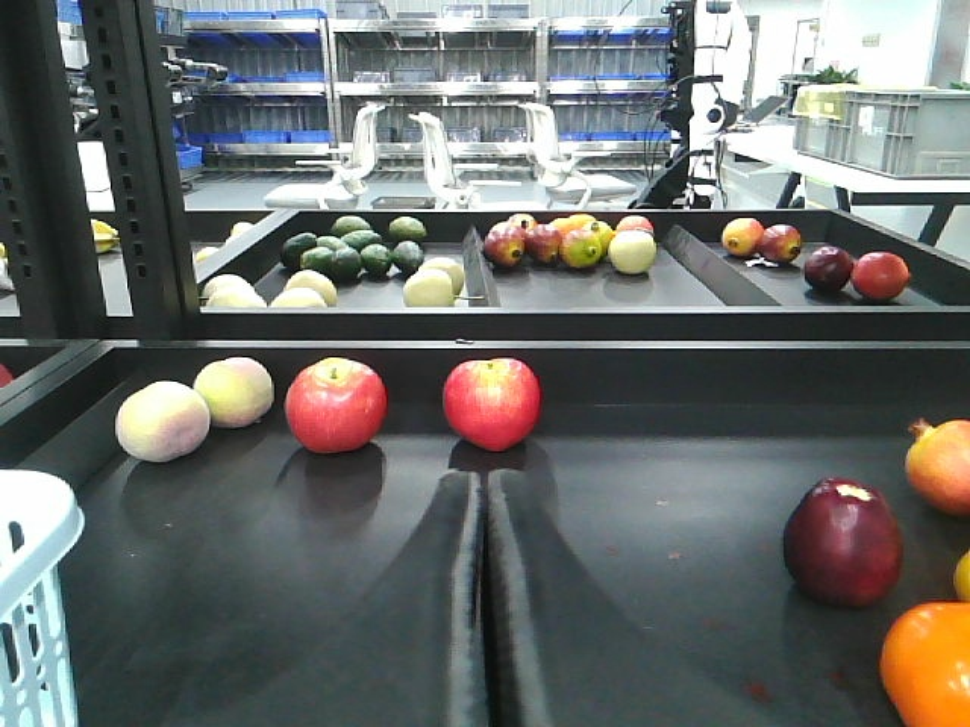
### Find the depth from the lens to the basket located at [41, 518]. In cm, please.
38.1

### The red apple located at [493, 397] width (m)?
0.095

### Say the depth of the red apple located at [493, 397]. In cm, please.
72.1

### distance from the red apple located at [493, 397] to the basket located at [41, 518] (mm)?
413

